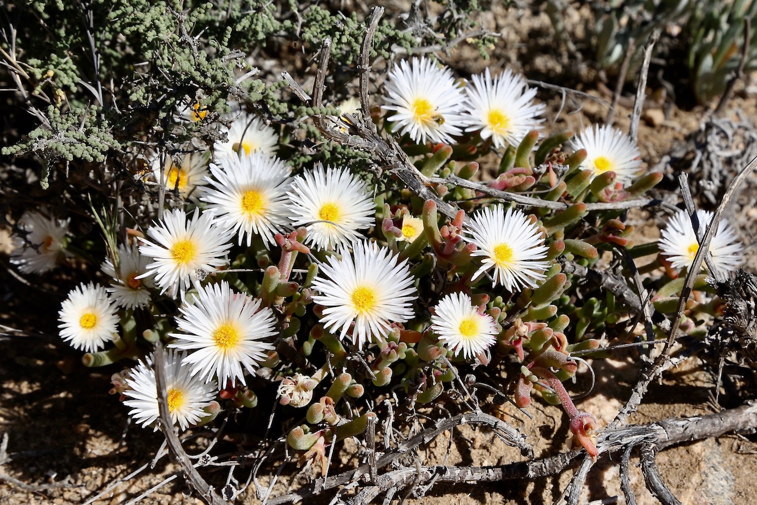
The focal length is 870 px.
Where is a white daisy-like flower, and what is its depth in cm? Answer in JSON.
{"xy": [224, 333], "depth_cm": 32.2}
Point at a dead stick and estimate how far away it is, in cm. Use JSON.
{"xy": [642, 87], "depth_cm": 42.3}
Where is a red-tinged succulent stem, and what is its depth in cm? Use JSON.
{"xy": [574, 415], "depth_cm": 32.9}
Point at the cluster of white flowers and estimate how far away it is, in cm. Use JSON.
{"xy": [334, 238], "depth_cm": 33.7}
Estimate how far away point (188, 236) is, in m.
0.34
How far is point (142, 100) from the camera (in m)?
0.33
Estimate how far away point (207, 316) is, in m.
0.32
